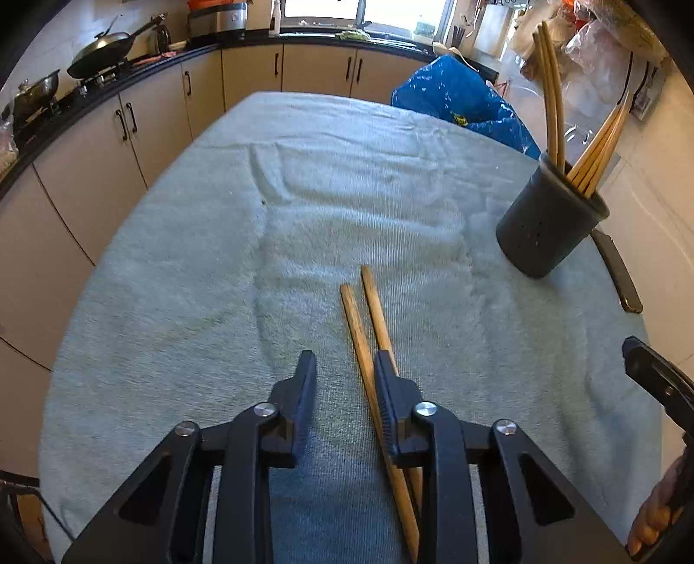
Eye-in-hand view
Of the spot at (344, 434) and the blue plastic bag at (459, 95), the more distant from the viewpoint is the blue plastic bag at (459, 95).
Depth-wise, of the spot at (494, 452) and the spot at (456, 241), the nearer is the spot at (494, 452).
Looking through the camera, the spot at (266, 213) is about 7.8 in away.
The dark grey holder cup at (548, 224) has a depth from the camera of 6.6 in.
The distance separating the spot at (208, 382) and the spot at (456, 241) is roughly 8.4 in.
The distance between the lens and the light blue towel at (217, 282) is 6.3 in.
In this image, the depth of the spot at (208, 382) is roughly 5.0 in.
